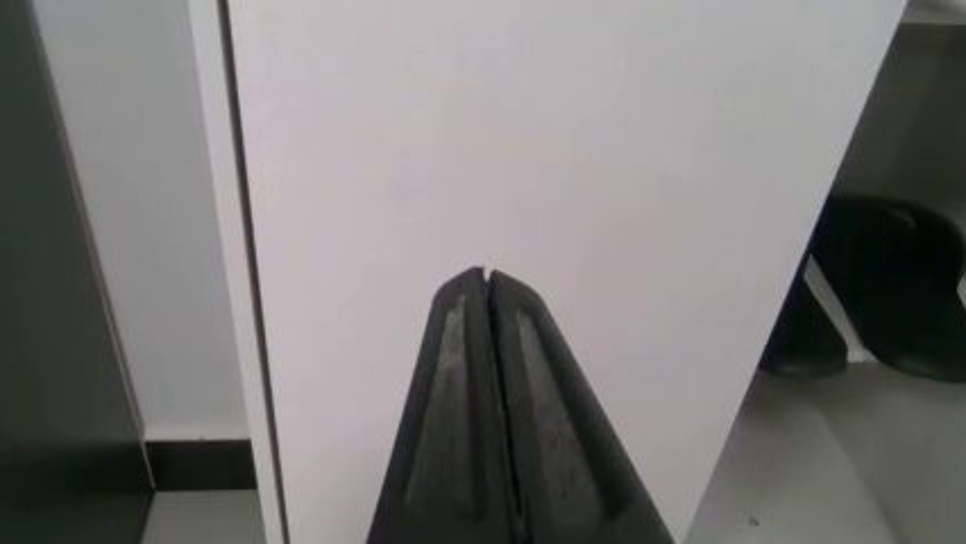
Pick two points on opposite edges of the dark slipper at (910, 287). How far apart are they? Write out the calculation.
Actual size ~ 8.9 cm
Opposite edges: (839, 300), (962, 278)
Size in pixels = sqrt((962 - 839)**2 + (300 - 278)**2) = 125 px
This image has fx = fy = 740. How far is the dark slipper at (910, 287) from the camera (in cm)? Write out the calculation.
Depth = focal length * actual size / size in pixels = 740 * 8.9 / 125 = 52.7 cm
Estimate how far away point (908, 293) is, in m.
0.516
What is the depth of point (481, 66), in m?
0.296
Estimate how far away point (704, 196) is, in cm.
33.7
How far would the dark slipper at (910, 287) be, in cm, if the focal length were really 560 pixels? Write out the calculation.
Depth = focal length * actual size / size in pixels = 560 * 8.9 / 125 = 39.9 cm
